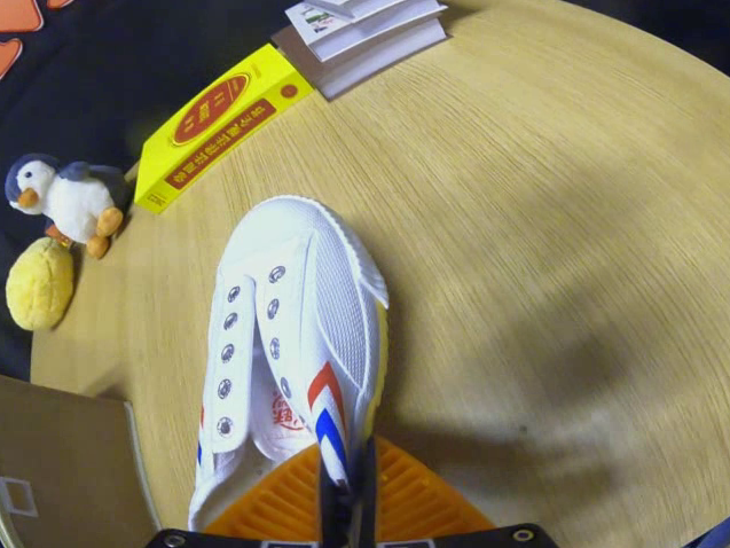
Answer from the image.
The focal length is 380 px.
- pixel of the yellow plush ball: (40, 283)
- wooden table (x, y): (575, 241)
